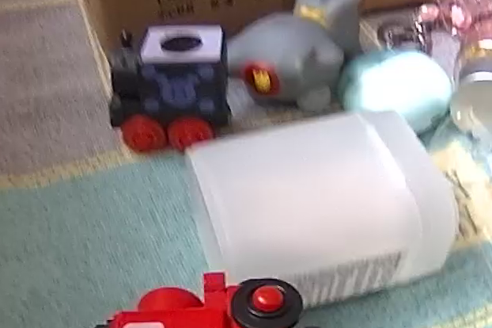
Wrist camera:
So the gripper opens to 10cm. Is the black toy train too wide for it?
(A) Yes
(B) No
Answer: (B)
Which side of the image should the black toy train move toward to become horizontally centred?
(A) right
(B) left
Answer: (A)
